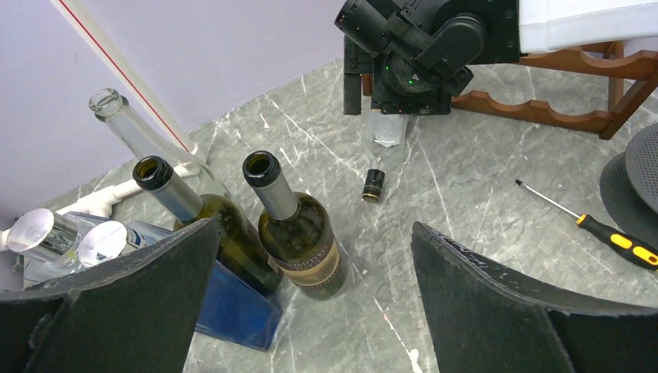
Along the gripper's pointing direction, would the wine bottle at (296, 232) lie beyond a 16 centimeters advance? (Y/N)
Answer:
N
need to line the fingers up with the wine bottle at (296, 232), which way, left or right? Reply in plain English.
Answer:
The lateral correction needed for the wine bottle at (296, 232) is to the left.
